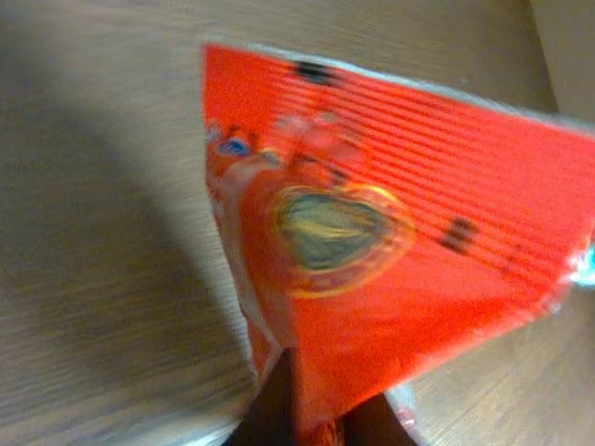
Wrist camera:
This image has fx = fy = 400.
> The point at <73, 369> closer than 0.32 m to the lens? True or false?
true
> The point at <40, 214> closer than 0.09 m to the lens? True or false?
false
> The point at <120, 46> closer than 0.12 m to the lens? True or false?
false
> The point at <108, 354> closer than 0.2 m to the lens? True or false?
true
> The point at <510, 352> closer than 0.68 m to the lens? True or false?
true
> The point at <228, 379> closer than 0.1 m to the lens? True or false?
false
